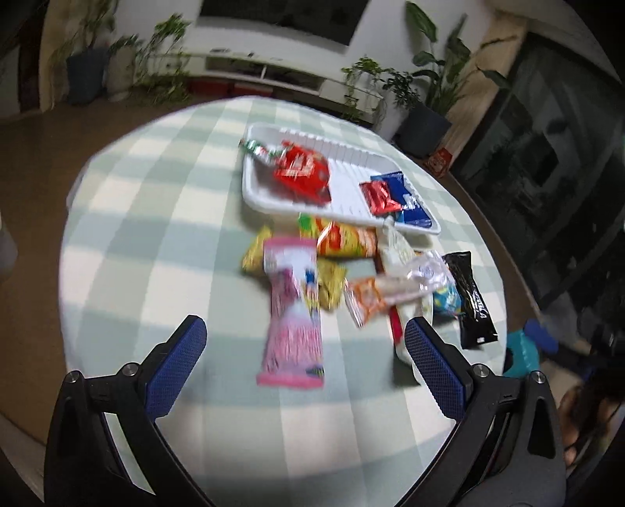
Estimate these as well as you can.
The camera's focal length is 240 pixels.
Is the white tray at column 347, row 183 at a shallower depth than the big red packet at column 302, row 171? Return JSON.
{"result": false}
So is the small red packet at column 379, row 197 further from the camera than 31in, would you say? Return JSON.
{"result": false}
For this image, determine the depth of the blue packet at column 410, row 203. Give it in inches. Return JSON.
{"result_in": 14.3}
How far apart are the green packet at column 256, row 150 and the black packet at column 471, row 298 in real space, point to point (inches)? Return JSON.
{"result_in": 13.9}
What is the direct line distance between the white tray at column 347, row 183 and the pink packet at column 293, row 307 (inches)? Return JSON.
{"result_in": 10.8}
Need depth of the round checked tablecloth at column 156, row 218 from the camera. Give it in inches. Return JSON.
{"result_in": 9.1}
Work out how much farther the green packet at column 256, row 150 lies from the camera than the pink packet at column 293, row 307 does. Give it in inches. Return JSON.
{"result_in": 3.8}
